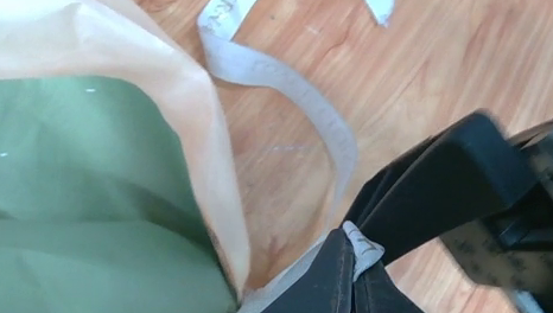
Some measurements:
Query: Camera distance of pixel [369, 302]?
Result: Estimated at 9.4 cm.
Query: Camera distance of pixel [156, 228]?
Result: Estimated at 25.7 cm.
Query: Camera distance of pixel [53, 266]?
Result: Estimated at 19.6 cm.
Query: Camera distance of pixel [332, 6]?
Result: Estimated at 38.2 cm.
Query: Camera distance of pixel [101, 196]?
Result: Estimated at 25.1 cm.
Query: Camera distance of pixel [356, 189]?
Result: Estimated at 34.8 cm.
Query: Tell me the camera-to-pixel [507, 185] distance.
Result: 10.9 cm from the camera.
